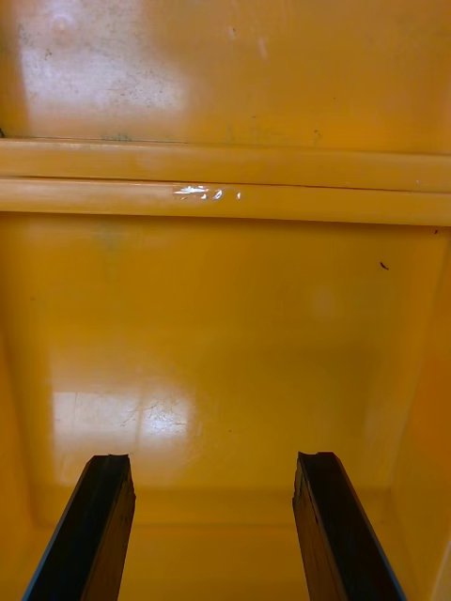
Weighing the yellow bin located at 226,329 against the spot at pixel 135,199 for camera distance, the nearer is the spot at pixel 135,199.
Between the spot at pixel 233,50 and the spot at pixel 372,369, the object deeper in the scene is the spot at pixel 372,369.
The actual distance between the spot at pixel 152,75 and the yellow bin located at 226,329 is close to 16 cm.
In this image, the depth of the spot at pixel 322,357 is roughly 27 cm.
The depth of the spot at pixel 152,75 is 21 cm.
Of the spot at pixel 171,76 and the spot at pixel 296,588, the one with the larger depth is the spot at pixel 296,588.
The spot at pixel 171,76 lies at a distance from the spot at pixel 233,50 of about 4 cm.
